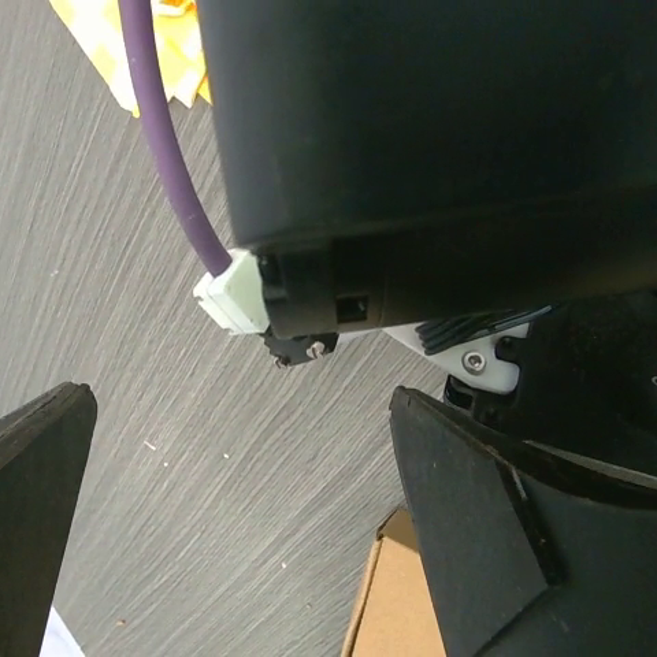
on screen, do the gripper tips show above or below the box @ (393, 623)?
above

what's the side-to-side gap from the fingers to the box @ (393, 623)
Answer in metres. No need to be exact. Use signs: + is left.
-0.07

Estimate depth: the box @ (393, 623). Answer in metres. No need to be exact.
0.24

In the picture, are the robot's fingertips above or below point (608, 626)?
above

